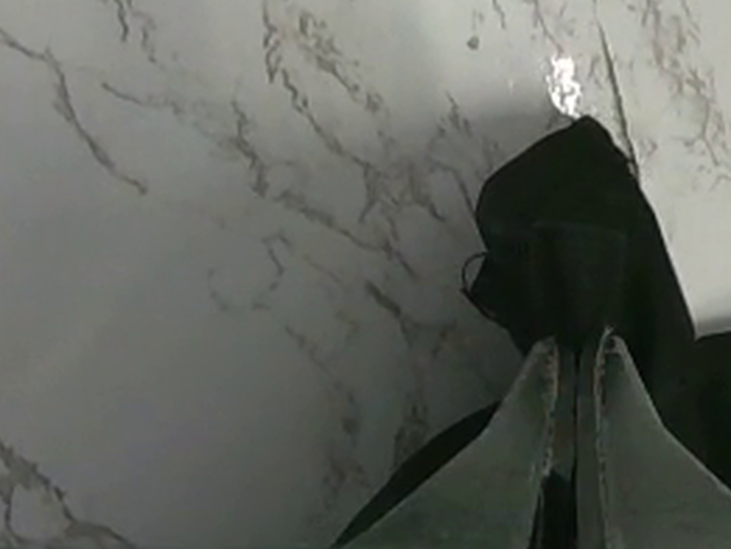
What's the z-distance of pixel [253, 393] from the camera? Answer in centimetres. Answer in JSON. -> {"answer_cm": 23.2}
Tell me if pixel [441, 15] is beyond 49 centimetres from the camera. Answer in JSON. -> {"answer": false}
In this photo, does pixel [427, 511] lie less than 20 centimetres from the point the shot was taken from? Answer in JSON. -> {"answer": true}
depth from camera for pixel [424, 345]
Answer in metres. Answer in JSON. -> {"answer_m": 0.246}
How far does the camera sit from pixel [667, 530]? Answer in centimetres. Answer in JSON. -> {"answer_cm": 8.0}
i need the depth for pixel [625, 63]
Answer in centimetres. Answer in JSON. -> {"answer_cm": 25.5}
